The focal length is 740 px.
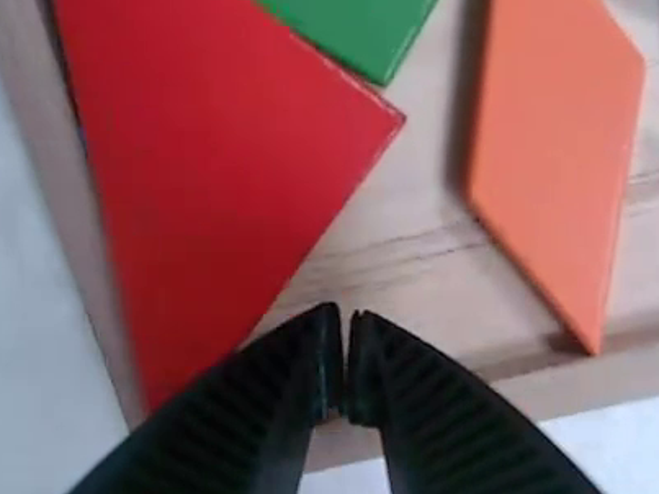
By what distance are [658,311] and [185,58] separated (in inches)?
3.71

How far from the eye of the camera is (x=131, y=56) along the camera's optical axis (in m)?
0.12

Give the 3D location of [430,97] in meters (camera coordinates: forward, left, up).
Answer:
(0.132, -0.018, 0.027)

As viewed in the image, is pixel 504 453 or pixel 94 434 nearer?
pixel 504 453

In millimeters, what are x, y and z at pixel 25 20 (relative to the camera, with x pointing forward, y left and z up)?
(134, 53, 40)

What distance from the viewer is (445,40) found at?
0.13m

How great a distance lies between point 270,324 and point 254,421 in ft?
0.13

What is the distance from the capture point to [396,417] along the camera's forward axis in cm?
10.3

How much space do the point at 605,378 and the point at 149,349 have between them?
0.08m

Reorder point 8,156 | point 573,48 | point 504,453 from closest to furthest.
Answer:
point 504,453, point 573,48, point 8,156

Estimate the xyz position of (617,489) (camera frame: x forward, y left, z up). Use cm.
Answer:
(13.7, -5.4, -4.6)

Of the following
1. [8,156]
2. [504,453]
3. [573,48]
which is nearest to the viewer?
[504,453]

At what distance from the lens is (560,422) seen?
136 millimetres

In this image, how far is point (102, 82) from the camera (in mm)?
126

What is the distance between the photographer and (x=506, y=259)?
0.438 feet

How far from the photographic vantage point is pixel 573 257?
0.12 meters

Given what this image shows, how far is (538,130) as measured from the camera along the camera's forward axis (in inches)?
4.74

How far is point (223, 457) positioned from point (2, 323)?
0.248 ft

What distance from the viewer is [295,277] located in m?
0.14

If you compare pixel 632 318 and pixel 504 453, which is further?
pixel 632 318

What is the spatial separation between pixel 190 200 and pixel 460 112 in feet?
0.16

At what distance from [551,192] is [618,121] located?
0.052 ft
